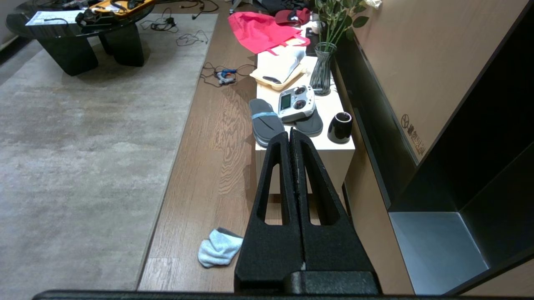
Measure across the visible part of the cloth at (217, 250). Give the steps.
Real size ≈ 17.0 cm
Endpoints: (209, 267), (228, 230)
Apparent size = sqrt((228 - 209)^2 + (267 - 230)^2) = 42 px
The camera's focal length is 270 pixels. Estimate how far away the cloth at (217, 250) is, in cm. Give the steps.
Depth = focal length * real size / apparent size = 270 * 17.0 / 42 = 109.3 cm
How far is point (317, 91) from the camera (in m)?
1.248
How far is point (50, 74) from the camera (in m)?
2.045
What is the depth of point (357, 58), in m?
1.196
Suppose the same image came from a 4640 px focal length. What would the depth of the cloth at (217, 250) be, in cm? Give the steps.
Depth = focal length * real size / apparent size = 4640 * 17.0 / 42 = 1878.1 cm
